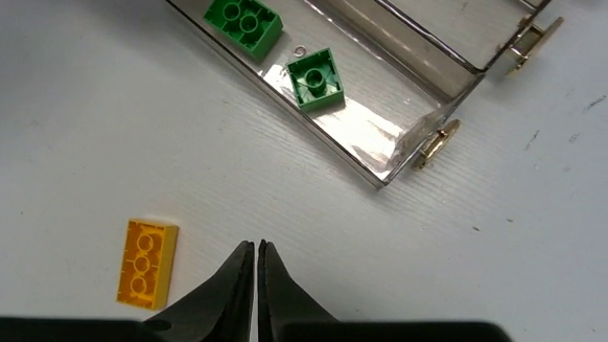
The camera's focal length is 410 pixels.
Which one, the small green brick seen at [254, 27] or the yellow brick seen at [149, 241], is not the leftmost of the two? The small green brick.
Would it be false to say the yellow brick seen at [149, 241] is to the right of the small green brick seen at [254, 27] from the camera's view? Yes.
